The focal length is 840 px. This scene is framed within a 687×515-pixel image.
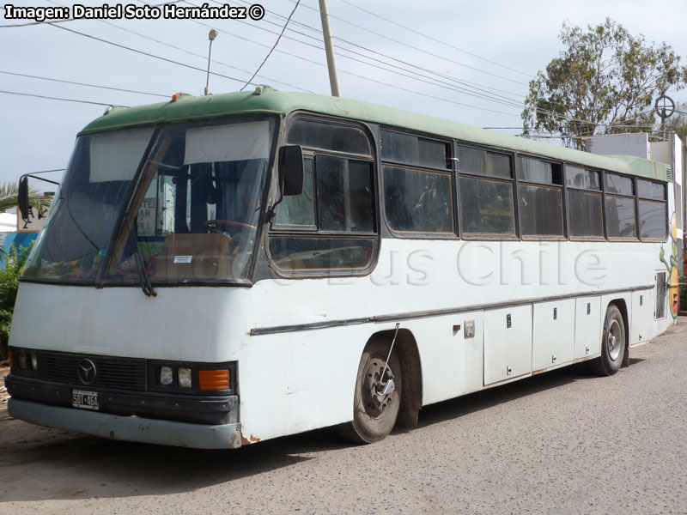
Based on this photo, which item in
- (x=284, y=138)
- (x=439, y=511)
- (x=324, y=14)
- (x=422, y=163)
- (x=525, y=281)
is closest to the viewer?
(x=439, y=511)

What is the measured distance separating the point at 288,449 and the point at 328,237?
1.89m

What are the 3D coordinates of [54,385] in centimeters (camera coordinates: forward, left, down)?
(634, 220, 98)

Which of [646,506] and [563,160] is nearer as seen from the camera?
[646,506]

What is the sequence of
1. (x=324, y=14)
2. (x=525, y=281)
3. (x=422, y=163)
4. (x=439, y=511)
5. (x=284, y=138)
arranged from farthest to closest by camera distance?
1. (x=324, y=14)
2. (x=525, y=281)
3. (x=422, y=163)
4. (x=284, y=138)
5. (x=439, y=511)

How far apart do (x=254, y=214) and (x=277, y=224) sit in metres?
0.23

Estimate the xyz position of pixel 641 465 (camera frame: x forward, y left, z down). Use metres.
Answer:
(6.47, -2.31, 1.61)

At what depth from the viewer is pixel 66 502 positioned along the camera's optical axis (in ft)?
18.1

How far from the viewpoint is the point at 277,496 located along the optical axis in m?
5.63

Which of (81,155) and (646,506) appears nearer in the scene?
(646,506)

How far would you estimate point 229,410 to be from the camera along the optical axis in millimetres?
5699

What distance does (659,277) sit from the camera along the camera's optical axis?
44.3 feet

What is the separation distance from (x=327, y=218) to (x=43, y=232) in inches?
92.3

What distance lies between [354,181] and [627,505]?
3284 mm

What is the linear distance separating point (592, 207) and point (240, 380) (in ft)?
24.0

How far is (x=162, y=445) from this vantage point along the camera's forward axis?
7328 mm

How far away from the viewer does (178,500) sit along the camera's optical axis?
5578mm

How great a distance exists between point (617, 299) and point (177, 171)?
7.87 metres

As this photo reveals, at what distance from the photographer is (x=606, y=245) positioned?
38.7ft

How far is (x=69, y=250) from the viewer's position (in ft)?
21.7

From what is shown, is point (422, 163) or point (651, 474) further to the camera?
point (422, 163)

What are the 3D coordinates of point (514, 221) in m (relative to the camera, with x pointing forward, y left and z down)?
(9.55, -1.96, -0.41)

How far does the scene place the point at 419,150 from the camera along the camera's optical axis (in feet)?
26.2
